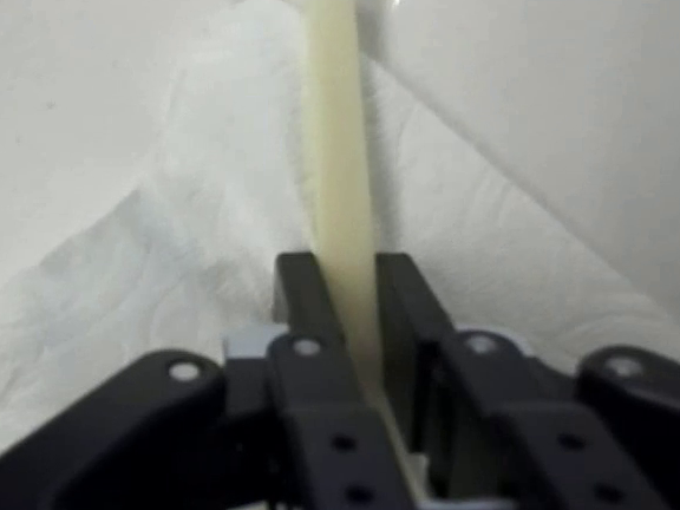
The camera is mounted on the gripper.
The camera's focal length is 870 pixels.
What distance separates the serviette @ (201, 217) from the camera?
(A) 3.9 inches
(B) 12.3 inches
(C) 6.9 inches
C
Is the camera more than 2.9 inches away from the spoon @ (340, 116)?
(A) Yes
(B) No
A
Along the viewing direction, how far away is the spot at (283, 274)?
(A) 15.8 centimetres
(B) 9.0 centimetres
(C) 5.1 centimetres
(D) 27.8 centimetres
A
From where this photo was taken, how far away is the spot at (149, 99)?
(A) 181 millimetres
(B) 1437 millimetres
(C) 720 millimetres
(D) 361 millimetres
A
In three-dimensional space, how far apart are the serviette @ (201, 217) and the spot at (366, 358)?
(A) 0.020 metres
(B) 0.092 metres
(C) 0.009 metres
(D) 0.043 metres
D
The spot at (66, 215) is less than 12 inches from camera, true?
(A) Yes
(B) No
A
